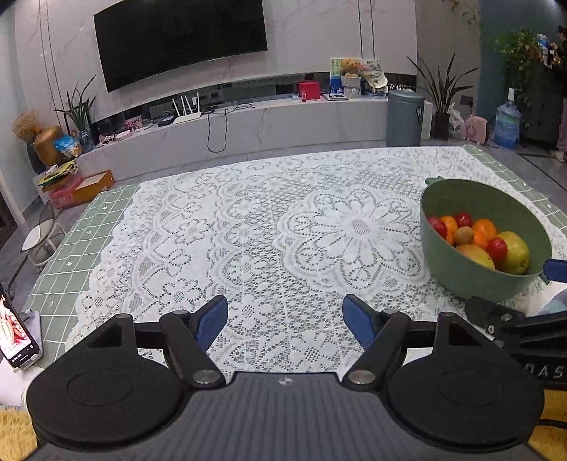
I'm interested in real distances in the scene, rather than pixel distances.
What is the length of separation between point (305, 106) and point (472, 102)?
1.732m

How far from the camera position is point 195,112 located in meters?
1.678

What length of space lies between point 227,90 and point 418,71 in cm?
152.6

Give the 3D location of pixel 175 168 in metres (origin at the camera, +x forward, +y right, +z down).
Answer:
(1.724, -0.776, -0.485)

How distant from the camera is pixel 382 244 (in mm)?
354

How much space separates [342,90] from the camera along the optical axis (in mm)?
1707

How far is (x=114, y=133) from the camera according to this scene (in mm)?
1680

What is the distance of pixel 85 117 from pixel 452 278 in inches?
94.31

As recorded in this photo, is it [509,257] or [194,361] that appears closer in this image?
[194,361]

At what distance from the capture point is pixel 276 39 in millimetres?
1461

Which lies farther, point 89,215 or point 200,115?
point 200,115

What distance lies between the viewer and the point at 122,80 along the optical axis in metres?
1.400

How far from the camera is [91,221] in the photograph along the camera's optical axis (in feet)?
1.637

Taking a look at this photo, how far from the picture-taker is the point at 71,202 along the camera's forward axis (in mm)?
1557

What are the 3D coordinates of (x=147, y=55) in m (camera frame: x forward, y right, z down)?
(1.327, -0.946, -1.257)

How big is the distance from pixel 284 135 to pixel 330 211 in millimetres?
1423

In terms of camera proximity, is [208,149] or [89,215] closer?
[89,215]
